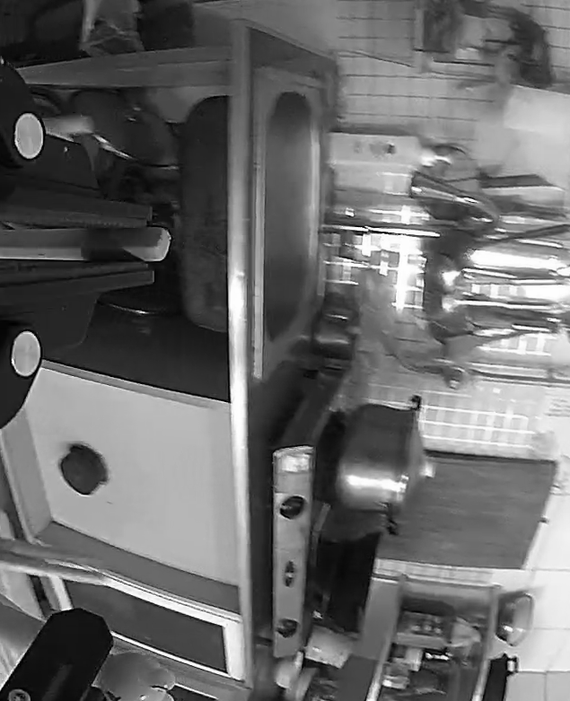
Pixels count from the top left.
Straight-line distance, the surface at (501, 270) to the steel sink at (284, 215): 55.0 cm.
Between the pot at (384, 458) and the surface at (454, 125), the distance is 75.4 cm.
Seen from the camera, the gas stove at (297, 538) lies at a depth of 112.2 cm.
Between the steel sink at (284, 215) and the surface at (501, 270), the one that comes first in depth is the steel sink at (284, 215).
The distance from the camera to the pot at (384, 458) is 110.8 cm.
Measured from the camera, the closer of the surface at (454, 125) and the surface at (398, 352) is the surface at (454, 125).
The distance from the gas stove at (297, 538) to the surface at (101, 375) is 51.7 cm.
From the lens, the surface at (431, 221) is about 117.4 cm away.
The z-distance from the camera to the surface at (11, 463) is 124.5 cm.
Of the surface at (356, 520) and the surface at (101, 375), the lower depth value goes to the surface at (101, 375).
